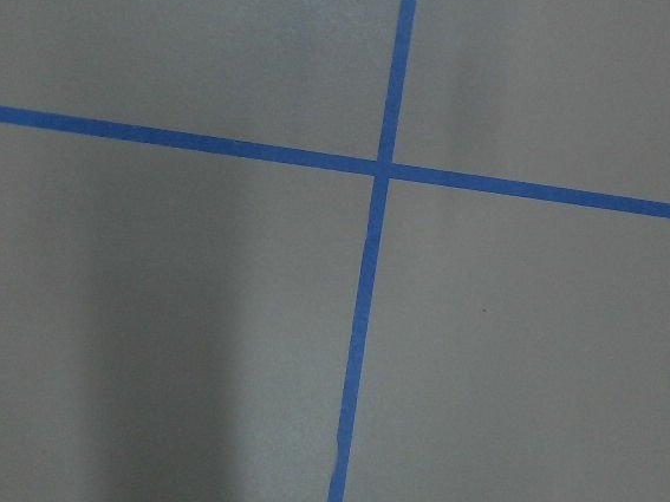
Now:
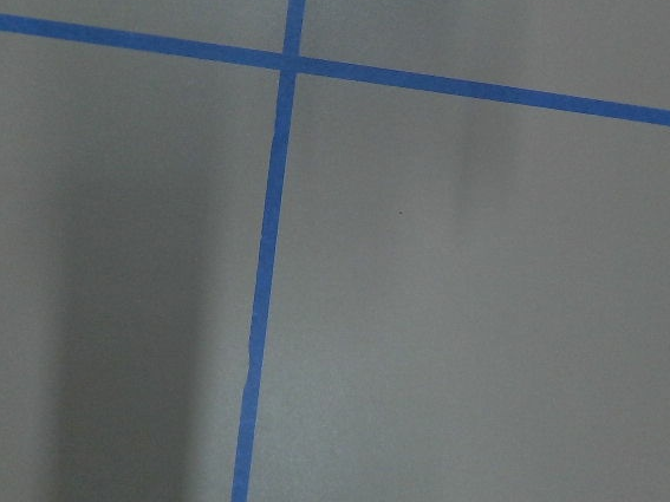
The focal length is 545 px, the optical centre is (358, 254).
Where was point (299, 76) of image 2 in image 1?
[391, 181]
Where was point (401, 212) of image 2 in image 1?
[483, 307]
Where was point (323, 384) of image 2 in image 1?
[407, 469]
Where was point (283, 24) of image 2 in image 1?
[377, 132]
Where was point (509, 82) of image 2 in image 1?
[586, 186]
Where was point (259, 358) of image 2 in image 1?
[348, 445]
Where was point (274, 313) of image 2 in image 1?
[363, 402]
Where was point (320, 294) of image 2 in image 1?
[406, 384]
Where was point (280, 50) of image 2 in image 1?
[375, 157]
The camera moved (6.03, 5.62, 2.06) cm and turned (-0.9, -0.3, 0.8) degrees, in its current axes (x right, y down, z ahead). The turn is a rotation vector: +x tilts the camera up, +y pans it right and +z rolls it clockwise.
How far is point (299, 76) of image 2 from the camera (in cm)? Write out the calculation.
In image 1: (391, 181)
Lens distortion: small
Corrected for the turn = (391, 181) rotated by (0.9, 0.3, -0.8) degrees = (393, 172)
Shift in y = 172 - 76 = 96 px
Pixels from centre = 172 - 254 = -82 px
Depth = (focal length × move down - pixels from centre × move ahead) / shift = (545 × 5.62 - (-82) × 2.06) / 96 = (3062.9 - (-168.92)) / 96 = 3231.82 / 96 = 33.7 cm
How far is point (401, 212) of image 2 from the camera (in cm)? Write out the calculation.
In image 1: (483, 307)
Lens distortion: small
Corrected for the turn = (483, 307) rotated by (0.9, 0.3, -0.8) degrees = (487, 297)
Shift in x = 487 - 401 = 86 px
Pixels from centre = 487 - 358 = 129 px
Depth = (focal length × move right - pixels from centre × move ahead) / shift = (545 × 6.03 - 129 × 2.06) / 86 = (3286.35 - 265.74) / 86 = 3020.61 / 86 = 35.1 cm
